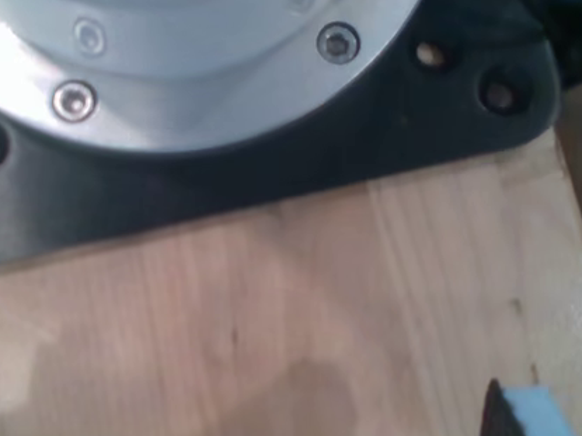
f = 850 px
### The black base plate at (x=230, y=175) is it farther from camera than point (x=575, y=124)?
No.

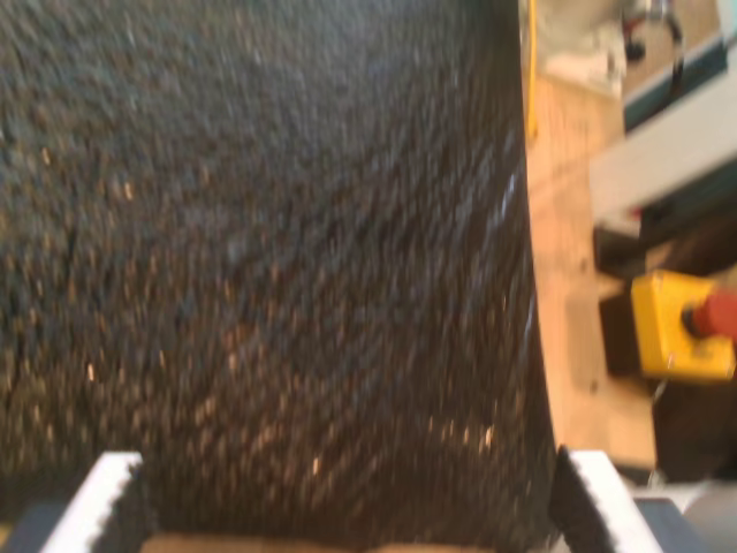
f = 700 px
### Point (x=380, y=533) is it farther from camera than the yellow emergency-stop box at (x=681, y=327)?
No.

